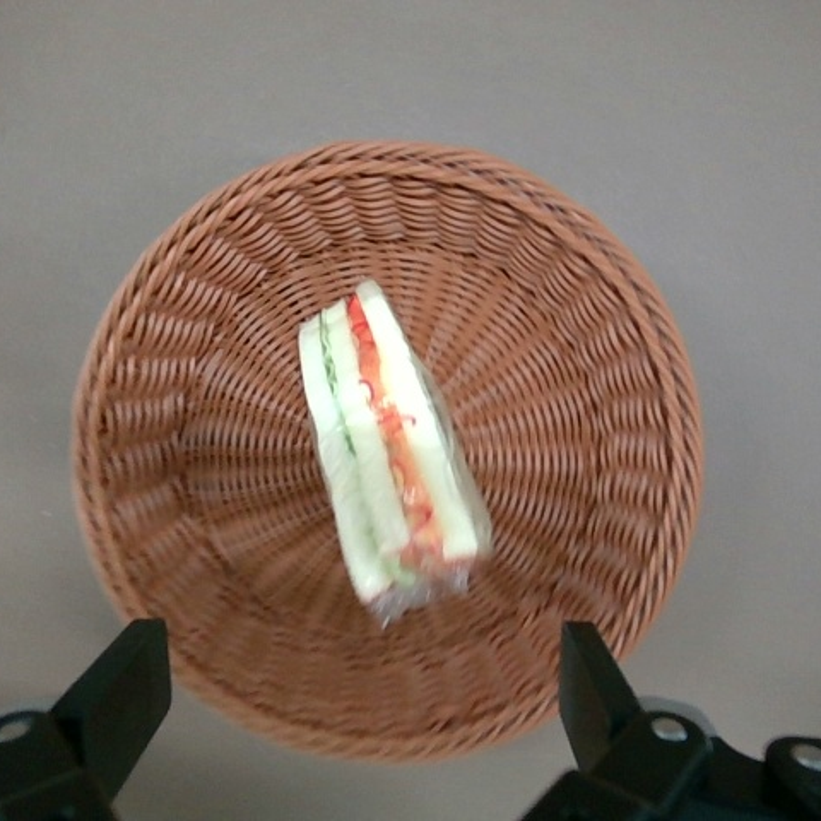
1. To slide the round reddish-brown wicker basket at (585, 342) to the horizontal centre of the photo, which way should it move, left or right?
left
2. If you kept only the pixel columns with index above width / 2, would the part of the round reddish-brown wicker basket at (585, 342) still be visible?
yes
